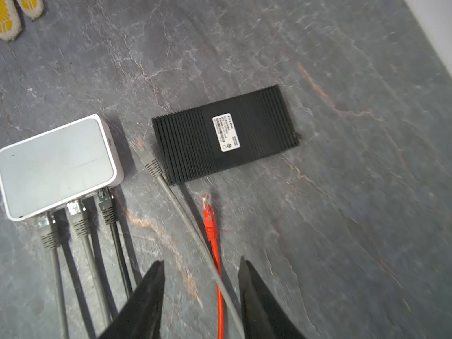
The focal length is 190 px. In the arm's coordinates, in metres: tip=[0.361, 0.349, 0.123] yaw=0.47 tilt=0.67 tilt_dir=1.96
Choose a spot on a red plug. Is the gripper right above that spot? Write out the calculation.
Red plug: pixel (210, 221)
Going straight down, the gripper lands at: (192, 236)
Gap right in the picture ~ 0.019 m
Gap up in the picture ~ 0.014 m
Picture right, in the arm's axes = (cos(yaw), sin(yaw)) = (cos(0.47), sin(0.47)) = (0.892, 0.453)
Picture up, in the arm's axes = (-sin(yaw), cos(yaw)) = (-0.453, 0.892)
Move = gap right * picture right + gap up * picture up = 0.019 * (0.892, 0.453) + 0.014 * (-0.453, 0.892) = (0.011, 0.021) m
New position = tip + move = (0.361, 0.349) + (0.011, 0.021) = (0.372, 0.370) m
Distance to move = sqrt(0.011**2 + 0.021**2) = 0.024 m
Lined up (within 0.02 m)? 0.024 >= 0.02, so no
